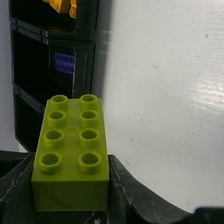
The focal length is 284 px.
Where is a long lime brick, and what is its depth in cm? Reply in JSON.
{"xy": [70, 141], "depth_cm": 13.8}
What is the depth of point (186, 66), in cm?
31.7
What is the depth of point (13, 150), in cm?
81.7
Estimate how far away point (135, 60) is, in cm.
38.0
